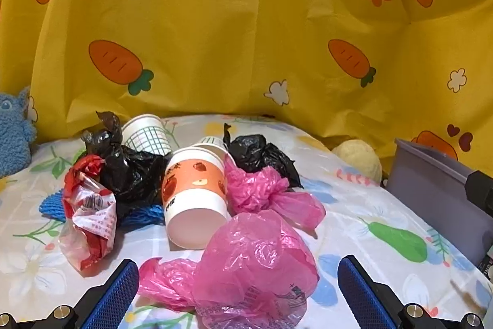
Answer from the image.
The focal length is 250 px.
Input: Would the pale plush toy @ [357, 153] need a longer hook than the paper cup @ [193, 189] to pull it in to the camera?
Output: yes
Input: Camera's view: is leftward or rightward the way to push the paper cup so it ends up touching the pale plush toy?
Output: rightward
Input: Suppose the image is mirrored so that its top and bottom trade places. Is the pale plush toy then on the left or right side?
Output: right
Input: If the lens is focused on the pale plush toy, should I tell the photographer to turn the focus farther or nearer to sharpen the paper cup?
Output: nearer
